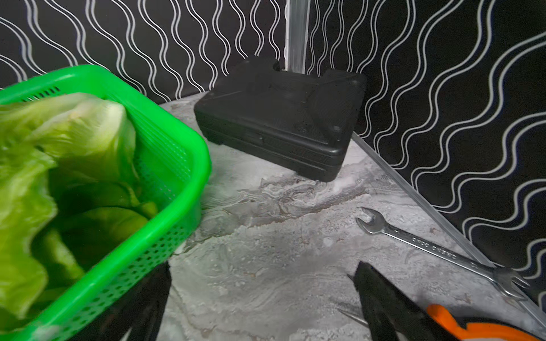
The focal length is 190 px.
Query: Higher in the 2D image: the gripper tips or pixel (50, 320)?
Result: the gripper tips
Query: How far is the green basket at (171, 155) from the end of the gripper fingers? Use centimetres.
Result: 21.2
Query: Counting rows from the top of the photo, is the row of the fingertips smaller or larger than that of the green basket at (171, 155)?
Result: larger
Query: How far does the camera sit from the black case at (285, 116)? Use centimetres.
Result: 27.2
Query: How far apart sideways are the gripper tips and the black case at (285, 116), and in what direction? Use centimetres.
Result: right 2.6
